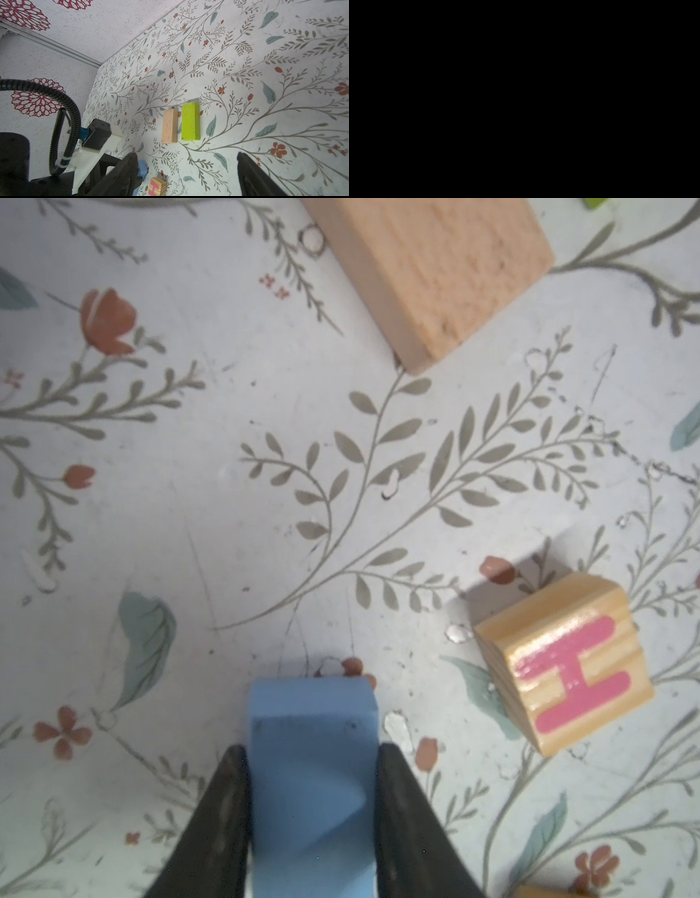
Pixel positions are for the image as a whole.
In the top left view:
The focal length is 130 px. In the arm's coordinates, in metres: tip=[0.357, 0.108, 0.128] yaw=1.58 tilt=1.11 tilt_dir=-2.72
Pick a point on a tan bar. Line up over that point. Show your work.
Tan bar: pixel (169, 127)
Spot straight below the gripper: (241, 160)
Gap right in the image: about -0.120 m
Gap up in the image: about 0.054 m
Image right, in the arm's axes = (cos(yaw), sin(yaw)) = (cos(1.58), sin(1.58)) = (-0.009, 1.000)
Image up, in the arm's axes = (-sin(yaw), cos(yaw)) = (-1.000, -0.009)
Move = gap right * image right + gap up * image up = -0.120 * (-0.009, 1.000) + 0.054 * (-1.000, -0.009) = (-0.053, -0.120) m
Goal = tip + move = (0.357, 0.108) + (-0.053, -0.120) = (0.304, -0.012) m
Distance to move = sqrt((-0.053)^2 + (-0.120)^2) = 0.131 m
Lined up already (within 0.02 m)? 0.131 >= 0.02, so no
